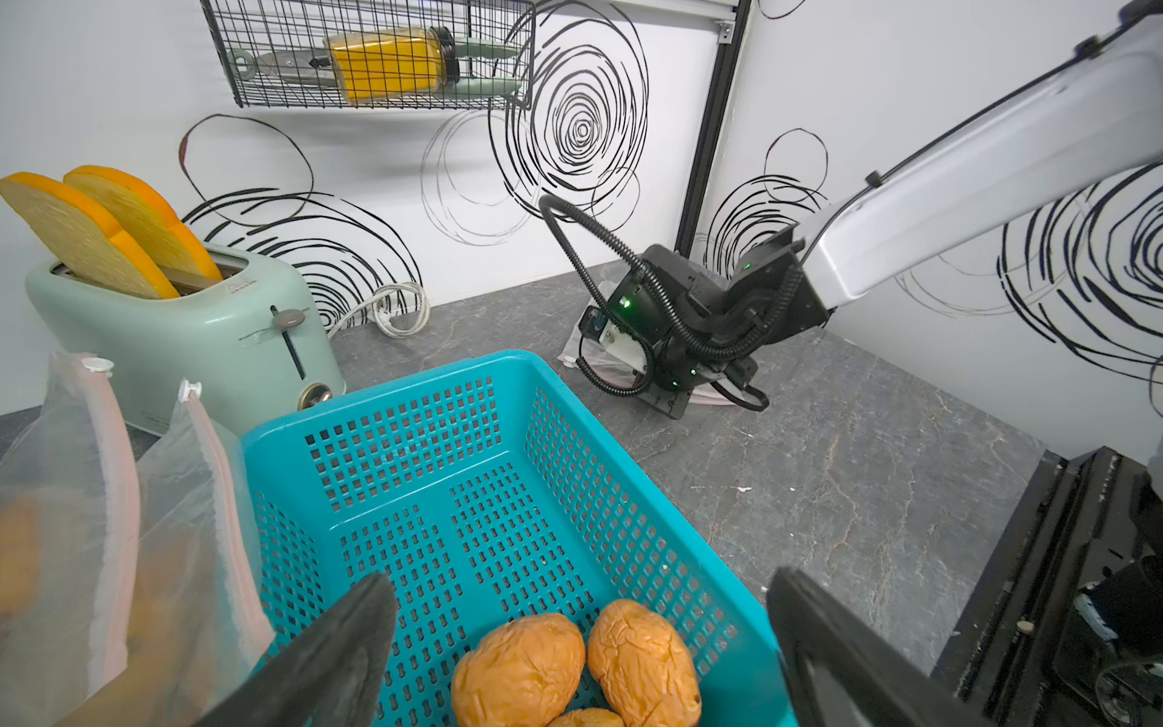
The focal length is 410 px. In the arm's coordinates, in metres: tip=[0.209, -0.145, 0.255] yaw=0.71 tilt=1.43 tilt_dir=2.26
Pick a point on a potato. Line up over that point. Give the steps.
Potato: pixel (639, 657)
Where the gripper would land: below the image
Error right in the image ~ 0.061 m
Error up in the image ~ 0.063 m
Image right, in the arm's axes = (cos(yaw), sin(yaw)) = (cos(0.71), sin(0.71)) = (0.758, 0.652)
Image up, in the arm's axes = (-sin(yaw), cos(yaw)) = (-0.652, 0.758)
Move = error right * image right + error up * image up = 0.061 * (0.758, 0.652) + 0.063 * (-0.652, 0.758) = (0.005, 0.088) m
Target = tip + move = (0.209, -0.145) + (0.005, 0.088) = (0.214, -0.057) m
Length of the move = sqrt(0.005**2 + 0.088**2) = 0.088 m
Lined up to begin with (within 0.02 m)? 0.088 >= 0.02, so no
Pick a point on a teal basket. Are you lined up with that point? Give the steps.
Teal basket: pixel (454, 478)
Where the gripper would land: below the image
Error right in the image ~ -0.100 m
Error up in the image ~ 0.234 m
Image right, in the arm's axes = (cos(yaw), sin(yaw)) = (cos(0.71), sin(0.71)) = (0.758, 0.652)
Image up, in the arm's axes = (-sin(yaw), cos(yaw)) = (-0.652, 0.758)
Move = error right * image right + error up * image up = -0.100 * (0.758, 0.652) + 0.234 * (-0.652, 0.758) = (-0.228, 0.112) m
Target = tip + move = (0.209, -0.145) + (-0.228, 0.112) = (-0.019, -0.033) m
Length of the move = sqrt((-0.228)**2 + 0.112**2) = 0.254 m
Lined up (within 0.02 m)? 0.254 >= 0.02, so no
